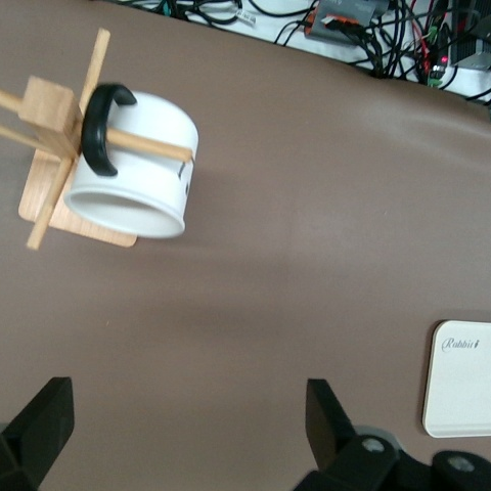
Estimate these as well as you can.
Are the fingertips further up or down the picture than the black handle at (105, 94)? The fingertips are further down in the picture.
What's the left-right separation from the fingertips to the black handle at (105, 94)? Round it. Roughly 2 inches left.
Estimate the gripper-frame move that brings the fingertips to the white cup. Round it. About 1 inch left, 4 inches up and 5 inches forward.
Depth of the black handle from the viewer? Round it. About 10 inches.
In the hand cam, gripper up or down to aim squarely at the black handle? Go up to aim at the black handle.
